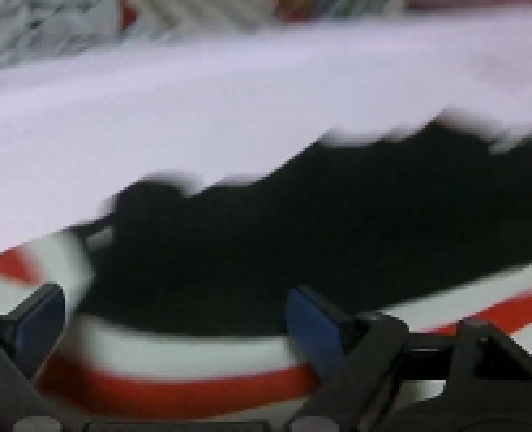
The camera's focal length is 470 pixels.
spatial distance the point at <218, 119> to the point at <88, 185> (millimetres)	106
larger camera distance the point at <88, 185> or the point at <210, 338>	point at <88, 185>
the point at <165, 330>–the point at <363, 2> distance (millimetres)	1085
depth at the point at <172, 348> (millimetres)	191
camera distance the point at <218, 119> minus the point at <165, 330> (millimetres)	132
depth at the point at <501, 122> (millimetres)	341
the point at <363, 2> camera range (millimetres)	1071
